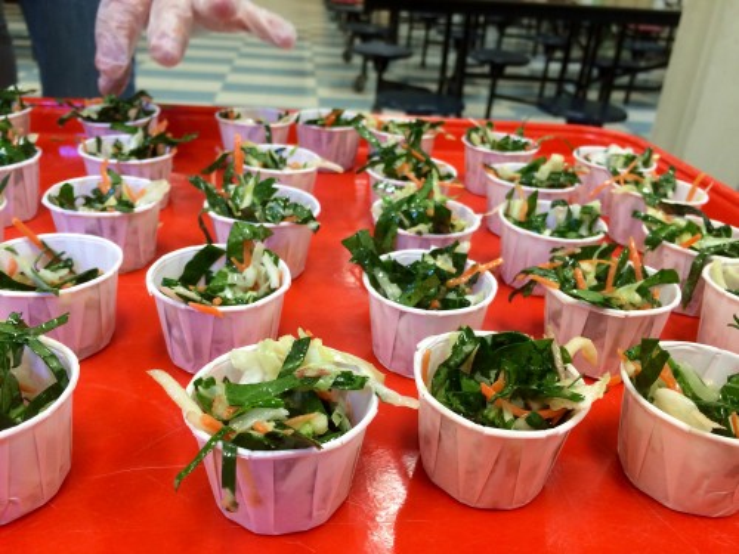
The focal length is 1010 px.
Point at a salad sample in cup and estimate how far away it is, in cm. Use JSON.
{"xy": [280, 429], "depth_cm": 33.0}
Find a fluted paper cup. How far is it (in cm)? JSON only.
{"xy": [288, 472], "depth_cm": 33.1}
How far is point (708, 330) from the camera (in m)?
0.471
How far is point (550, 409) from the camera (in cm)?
36.1
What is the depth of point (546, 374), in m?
0.370
